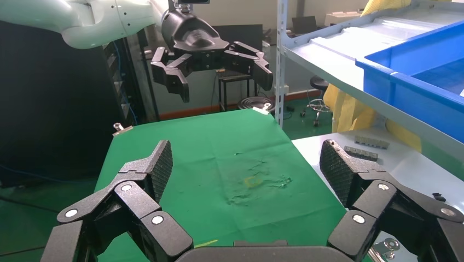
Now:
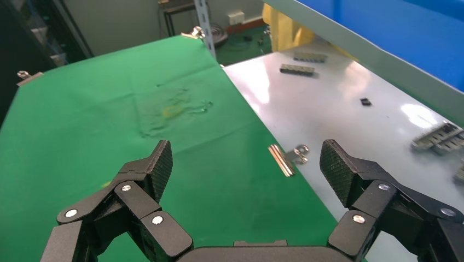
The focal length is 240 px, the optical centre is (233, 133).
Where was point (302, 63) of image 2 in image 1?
[364, 147]
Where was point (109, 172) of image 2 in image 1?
[200, 235]
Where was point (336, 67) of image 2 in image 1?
[398, 156]
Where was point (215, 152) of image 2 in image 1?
[300, 230]
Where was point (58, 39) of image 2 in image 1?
[127, 92]
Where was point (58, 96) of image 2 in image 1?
[147, 150]
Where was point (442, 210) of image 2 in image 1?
on the gripper
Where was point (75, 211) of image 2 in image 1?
on the gripper
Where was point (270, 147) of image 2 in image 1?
hidden
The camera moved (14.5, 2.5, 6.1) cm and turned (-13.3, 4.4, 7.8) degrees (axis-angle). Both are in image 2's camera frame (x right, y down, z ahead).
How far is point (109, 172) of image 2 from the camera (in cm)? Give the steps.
Same point in image 1: (200, 235)
Lens distortion: small
With the camera's turn undone = (200, 235) rotated by (13.3, -4.4, -7.8) degrees = (194, 179)
Parallax in x = 194 - 109 = 85 px
Pixels from centre = 194 - 233 = -39 px
Depth = (focal length * move right - pixels from centre * move ahead) / parallax = (240 * 14.5 - (-39) * 6.1) / 85 = (3480 - (-237.9)) / 85 = 3717.9 / 85 = 43.7 cm
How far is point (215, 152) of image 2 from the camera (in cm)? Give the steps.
Same point in image 1: (300, 230)
Lens distortion: small
With the camera's turn undone = (300, 230) rotated by (13.3, -4.4, -7.8) degrees = (285, 161)
Parallax in x = 285 - 215 = 70 px
Pixels from centre = 285 - 233 = 52 px
Depth = (focal length * move right - pixels from centre * move ahead) / parallax = (240 * 14.5 - 52 * 6.1) / 70 = (3480 - 317.2) / 70 = 3162.8 / 70 = 45.2 cm
